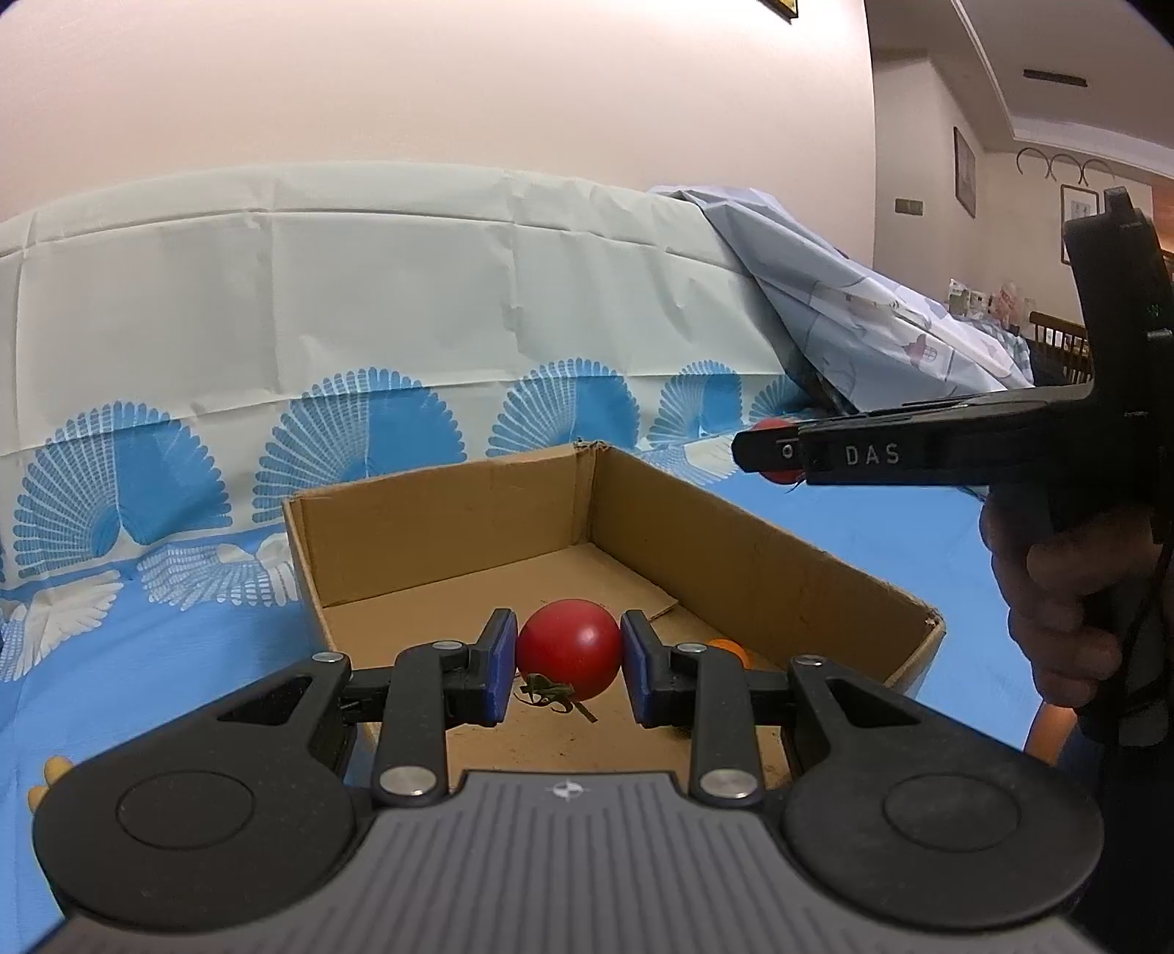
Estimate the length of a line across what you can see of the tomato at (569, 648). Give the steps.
Physical span ≈ 3.0 cm
Opposite edges: (556, 704), (582, 599)
Apparent span = √((582 - 556)² + (704 - 599)²) = 108 px
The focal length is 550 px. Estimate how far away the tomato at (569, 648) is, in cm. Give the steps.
Depth = focal length · physical span / apparent span = 550 · 3.0 / 108 = 15.3 cm
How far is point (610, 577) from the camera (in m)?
0.482
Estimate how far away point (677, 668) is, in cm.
10.5
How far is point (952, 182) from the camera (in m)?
2.264
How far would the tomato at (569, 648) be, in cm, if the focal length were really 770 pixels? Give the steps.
Depth = focal length · physical span / apparent span = 770 · 3.0 / 108 = 21.4 cm
